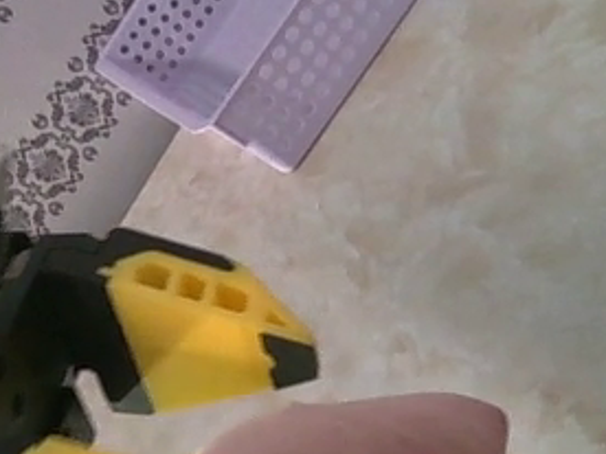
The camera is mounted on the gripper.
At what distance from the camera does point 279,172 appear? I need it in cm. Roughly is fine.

63cm

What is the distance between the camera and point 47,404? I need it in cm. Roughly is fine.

24cm

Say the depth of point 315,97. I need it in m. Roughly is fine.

0.61m

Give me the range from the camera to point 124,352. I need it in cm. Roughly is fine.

26cm

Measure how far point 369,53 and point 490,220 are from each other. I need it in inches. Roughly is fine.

7in

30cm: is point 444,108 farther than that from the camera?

yes

